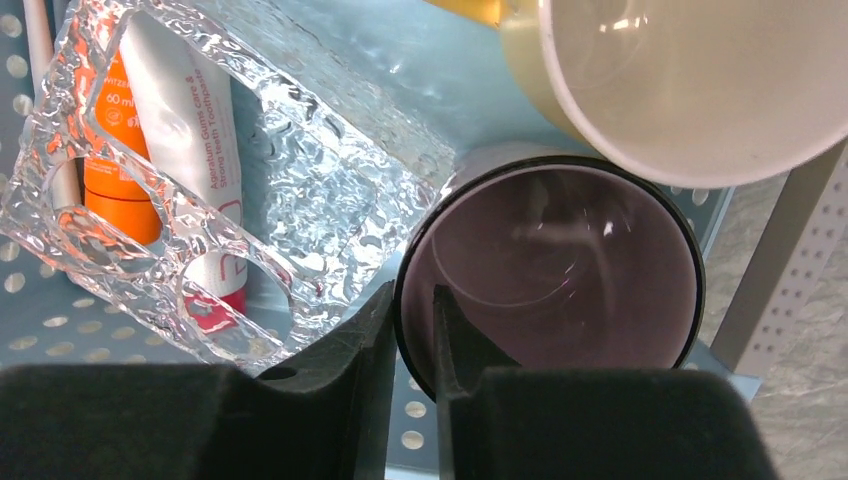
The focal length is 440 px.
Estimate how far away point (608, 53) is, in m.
0.169
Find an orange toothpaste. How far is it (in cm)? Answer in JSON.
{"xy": [125, 204], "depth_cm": 17.4}
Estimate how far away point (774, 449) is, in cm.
24.9
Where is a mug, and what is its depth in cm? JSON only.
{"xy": [555, 240], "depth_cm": 16.8}
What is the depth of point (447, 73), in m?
0.185
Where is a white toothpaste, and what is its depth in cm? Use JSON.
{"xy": [178, 82], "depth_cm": 16.0}
